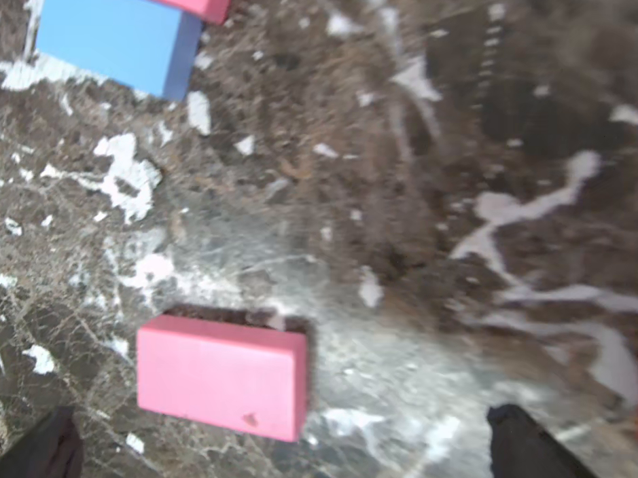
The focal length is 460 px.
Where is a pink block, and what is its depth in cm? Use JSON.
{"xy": [221, 373], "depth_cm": 15.6}
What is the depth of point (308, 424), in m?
0.162
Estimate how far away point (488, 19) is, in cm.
13.7
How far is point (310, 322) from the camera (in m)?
0.160
